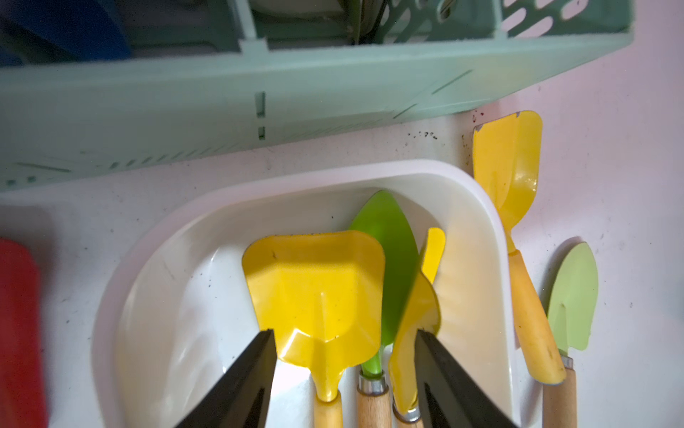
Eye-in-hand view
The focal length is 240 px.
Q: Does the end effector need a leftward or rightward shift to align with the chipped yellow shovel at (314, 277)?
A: Left, that's it.
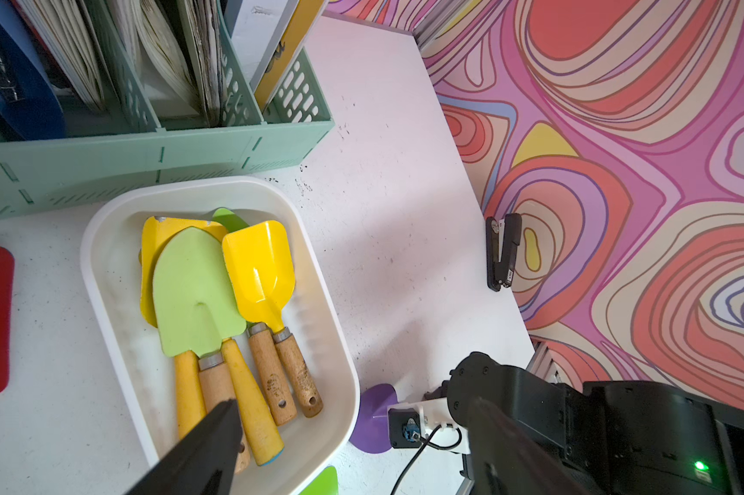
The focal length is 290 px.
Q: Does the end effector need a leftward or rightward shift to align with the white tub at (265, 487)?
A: Left, that's it.
